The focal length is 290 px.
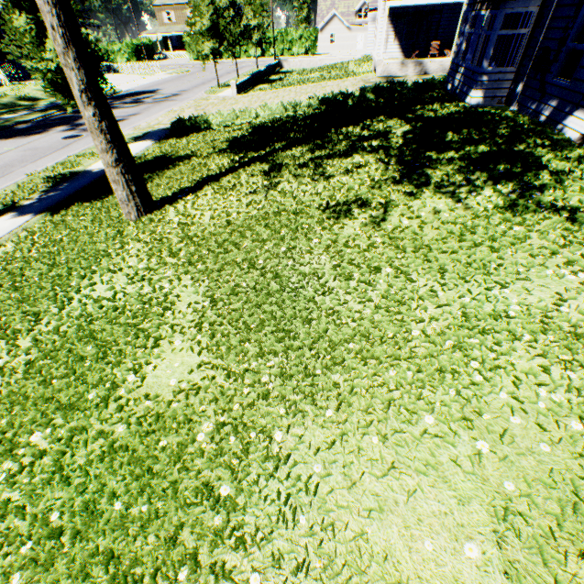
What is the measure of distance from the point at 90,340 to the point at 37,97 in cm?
3470

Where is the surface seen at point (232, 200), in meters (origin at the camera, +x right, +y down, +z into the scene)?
(-1.52, -2.33, 7.45)

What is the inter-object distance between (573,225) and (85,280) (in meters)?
8.63

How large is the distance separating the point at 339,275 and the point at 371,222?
1750 millimetres

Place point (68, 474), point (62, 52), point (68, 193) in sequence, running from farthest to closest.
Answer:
point (68, 193) > point (62, 52) > point (68, 474)

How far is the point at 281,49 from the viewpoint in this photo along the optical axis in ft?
159

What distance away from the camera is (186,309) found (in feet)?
15.2

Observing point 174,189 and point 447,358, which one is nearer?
point 447,358

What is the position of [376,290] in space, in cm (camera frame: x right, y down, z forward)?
(121, -3, 420)

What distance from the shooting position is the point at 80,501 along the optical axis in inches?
108

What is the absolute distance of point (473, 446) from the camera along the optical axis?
263cm

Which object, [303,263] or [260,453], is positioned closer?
[260,453]

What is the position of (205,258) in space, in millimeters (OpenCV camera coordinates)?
(-1630, -627, 5538)

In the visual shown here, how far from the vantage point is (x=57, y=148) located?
1471 centimetres

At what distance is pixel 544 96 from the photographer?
28.1 ft

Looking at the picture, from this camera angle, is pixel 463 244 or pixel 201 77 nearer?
pixel 463 244

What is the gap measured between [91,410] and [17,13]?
1448 centimetres

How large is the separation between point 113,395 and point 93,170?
11.6 meters

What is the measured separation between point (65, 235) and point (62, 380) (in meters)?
5.44

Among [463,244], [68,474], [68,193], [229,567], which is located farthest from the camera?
[68,193]

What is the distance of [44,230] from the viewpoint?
26.9 ft

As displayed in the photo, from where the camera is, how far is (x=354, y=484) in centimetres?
254

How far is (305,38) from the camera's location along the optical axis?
1846 inches
